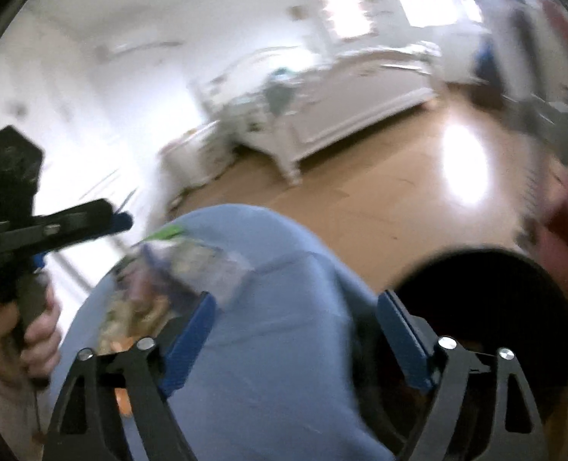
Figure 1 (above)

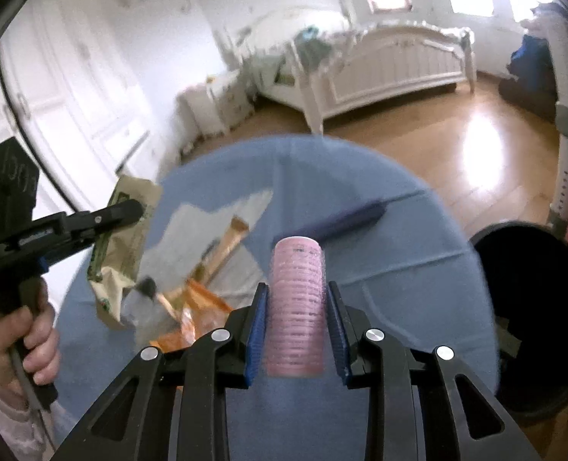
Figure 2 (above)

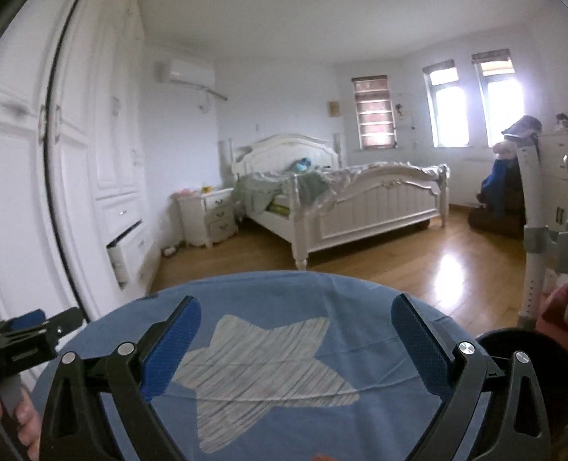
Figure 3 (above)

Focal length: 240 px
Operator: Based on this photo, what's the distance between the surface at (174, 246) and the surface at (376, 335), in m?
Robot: 2.65 metres
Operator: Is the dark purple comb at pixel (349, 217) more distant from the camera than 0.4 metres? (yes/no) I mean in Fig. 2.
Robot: No
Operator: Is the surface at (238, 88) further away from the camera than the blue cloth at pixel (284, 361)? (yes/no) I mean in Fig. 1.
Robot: Yes
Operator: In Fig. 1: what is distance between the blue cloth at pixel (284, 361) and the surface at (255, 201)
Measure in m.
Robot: 1.60 metres
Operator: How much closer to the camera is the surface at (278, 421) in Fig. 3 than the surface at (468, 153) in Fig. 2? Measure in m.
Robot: 0.82 metres
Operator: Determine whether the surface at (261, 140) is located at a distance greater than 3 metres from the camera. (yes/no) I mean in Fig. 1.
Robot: No
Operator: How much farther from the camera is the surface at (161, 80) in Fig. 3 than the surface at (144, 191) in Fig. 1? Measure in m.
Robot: 0.44 metres
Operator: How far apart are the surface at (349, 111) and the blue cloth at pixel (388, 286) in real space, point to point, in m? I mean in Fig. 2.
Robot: 1.96 metres
